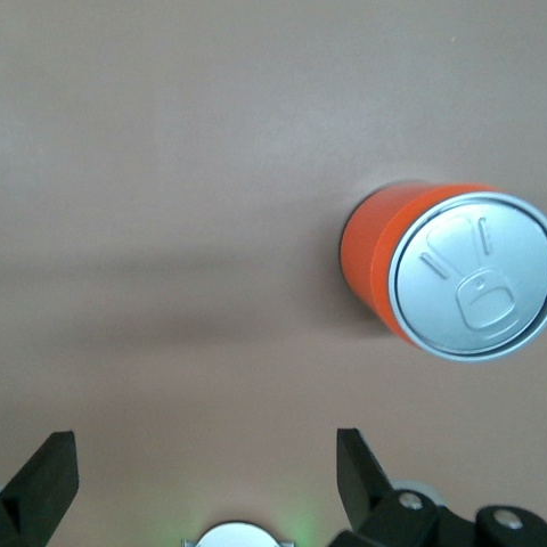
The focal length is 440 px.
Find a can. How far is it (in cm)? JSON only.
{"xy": [457, 264], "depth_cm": 41.5}
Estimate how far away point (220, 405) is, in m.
0.680
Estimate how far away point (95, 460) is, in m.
0.714
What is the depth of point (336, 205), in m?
0.607
